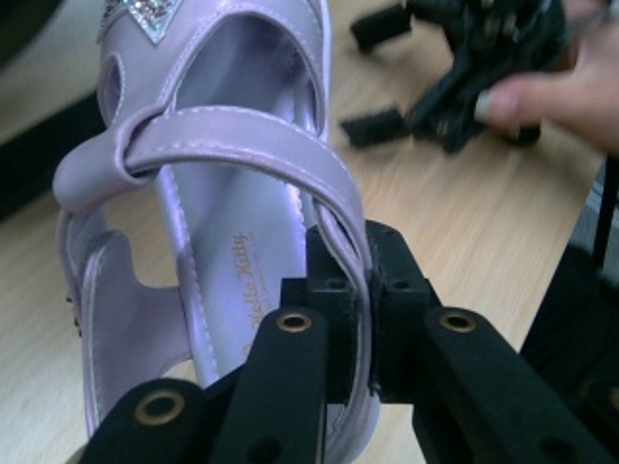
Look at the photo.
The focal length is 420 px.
Operator: Estimate depth: point <395, 356>.
Robot: 8.1 cm
Operator: Estimate depth: the held sandal located at <215, 194>.
Robot: 12.8 cm
Operator: Estimate depth: point <503, 60>.
Robot: 22.8 cm
